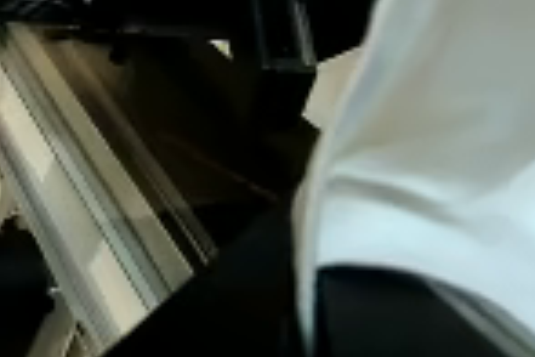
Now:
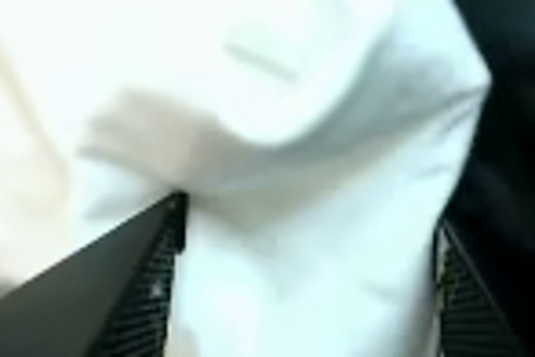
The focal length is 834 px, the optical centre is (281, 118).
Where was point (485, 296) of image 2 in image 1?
on the gripper
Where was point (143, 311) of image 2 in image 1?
on the gripper
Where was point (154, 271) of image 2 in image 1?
on the gripper
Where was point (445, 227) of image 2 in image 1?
on the gripper
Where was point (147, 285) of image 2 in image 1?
on the gripper
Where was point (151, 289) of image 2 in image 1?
on the gripper
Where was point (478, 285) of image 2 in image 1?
on the gripper
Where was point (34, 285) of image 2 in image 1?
on the gripper
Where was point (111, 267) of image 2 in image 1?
on the gripper
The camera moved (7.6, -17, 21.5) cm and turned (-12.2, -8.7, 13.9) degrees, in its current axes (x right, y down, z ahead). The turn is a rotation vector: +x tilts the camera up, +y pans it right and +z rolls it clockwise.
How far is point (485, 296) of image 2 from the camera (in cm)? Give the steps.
In image 1: it moves with the camera, so can't triangulate
Estimated depth ≈ 13.0 cm
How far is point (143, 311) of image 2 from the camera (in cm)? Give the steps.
In image 1: it moves with the camera, so can't triangulate
Estimated depth ≈ 13.8 cm
